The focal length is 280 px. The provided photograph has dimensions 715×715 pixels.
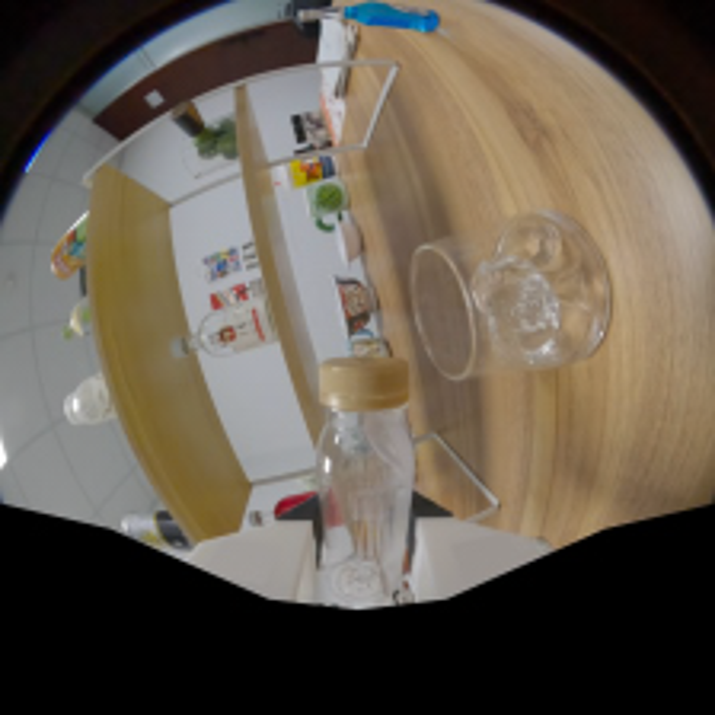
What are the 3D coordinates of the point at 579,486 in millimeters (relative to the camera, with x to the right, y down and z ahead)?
(146, 84, 123)

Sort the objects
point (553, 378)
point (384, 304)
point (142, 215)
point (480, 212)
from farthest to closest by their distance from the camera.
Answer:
1. point (384, 304)
2. point (142, 215)
3. point (480, 212)
4. point (553, 378)

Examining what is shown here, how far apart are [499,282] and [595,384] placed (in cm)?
8.8

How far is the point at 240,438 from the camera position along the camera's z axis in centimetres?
210.3

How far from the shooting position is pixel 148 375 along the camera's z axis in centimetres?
22.7

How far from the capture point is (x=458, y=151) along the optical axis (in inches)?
6.15

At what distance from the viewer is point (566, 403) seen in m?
0.14

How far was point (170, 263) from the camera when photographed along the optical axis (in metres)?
0.31

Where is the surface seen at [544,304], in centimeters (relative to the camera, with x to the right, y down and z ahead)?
(7.2, -2.1, 8.9)

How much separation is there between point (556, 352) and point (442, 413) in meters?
0.30

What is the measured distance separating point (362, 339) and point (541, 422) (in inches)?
19.20

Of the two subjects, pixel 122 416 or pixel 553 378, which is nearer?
pixel 553 378

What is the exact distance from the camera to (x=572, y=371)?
0.12 metres

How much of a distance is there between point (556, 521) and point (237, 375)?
2.15m

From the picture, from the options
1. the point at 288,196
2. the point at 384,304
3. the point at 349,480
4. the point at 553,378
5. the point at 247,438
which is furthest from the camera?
the point at 247,438

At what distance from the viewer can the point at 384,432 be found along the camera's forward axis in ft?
0.31

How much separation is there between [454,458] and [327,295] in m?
1.78

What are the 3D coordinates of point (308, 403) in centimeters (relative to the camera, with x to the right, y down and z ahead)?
(-3.5, 3.1, 19.2)

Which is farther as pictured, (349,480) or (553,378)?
(553,378)

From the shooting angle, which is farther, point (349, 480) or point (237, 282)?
point (237, 282)

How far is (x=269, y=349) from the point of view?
2.01 meters

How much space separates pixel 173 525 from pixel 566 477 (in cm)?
37.6

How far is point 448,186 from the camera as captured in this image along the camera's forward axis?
0.19m
